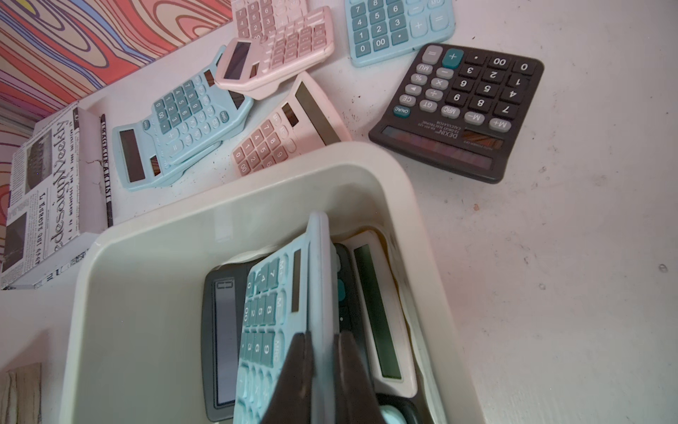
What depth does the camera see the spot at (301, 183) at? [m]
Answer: Around 0.129 m.
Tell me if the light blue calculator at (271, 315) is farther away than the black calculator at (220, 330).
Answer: No
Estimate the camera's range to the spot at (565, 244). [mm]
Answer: Roughly 199 mm from the viewpoint.
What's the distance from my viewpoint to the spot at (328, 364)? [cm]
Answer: Looks like 8.4 cm.
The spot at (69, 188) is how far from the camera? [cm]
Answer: That's 36.6 cm.
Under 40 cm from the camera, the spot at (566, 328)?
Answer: Yes
